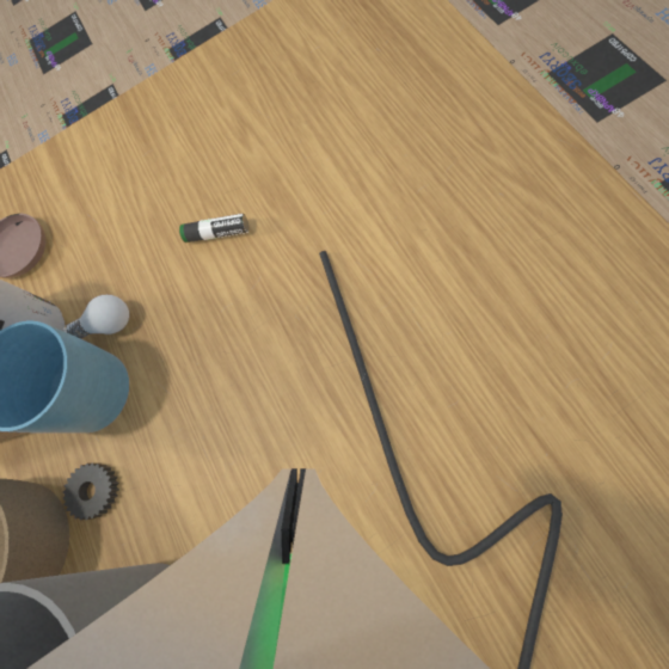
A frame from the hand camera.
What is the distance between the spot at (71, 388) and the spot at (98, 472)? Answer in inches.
2.7
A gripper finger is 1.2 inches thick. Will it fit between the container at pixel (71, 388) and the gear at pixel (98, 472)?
no
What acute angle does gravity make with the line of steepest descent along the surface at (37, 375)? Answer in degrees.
4
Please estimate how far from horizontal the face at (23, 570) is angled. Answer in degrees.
89
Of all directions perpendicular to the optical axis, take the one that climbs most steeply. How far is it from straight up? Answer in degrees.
71
